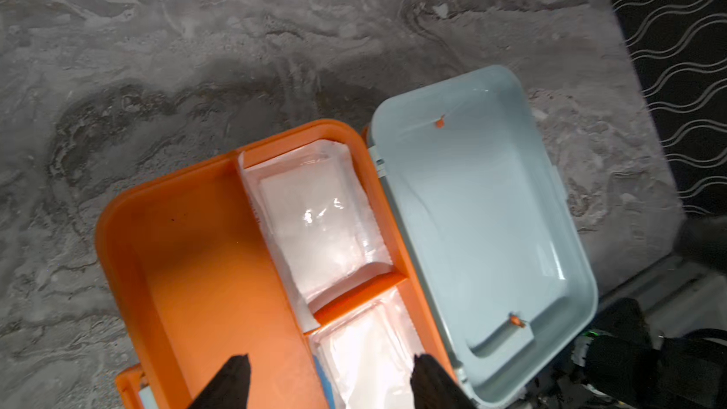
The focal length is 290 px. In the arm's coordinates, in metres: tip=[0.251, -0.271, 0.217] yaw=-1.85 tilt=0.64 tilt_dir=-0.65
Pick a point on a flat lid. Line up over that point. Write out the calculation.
Flat lid: pixel (479, 233)
Spot straight below the gripper: (298, 317)
Error right in the picture ~ 0.155 m
Error up in the picture ~ 0.050 m
Picture right, in the arm's axes = (cos(yaw), sin(yaw)) = (cos(-1.85), sin(-1.85)) = (-0.276, -0.961)
Picture up, in the arm's axes = (-sin(yaw), cos(yaw)) = (0.961, -0.276)
Move = error right * picture right + error up * picture up = 0.155 * (-0.276, -0.961) + 0.050 * (0.961, -0.276) = (0.005, -0.163) m
Goal = tip + move = (0.251, -0.271) + (0.005, -0.163) = (0.256, -0.434) m
Distance to move = sqrt(0.005**2 + (-0.163)**2) = 0.163 m
Lined up already (within 0.02 m)? 0.163 >= 0.02, so no
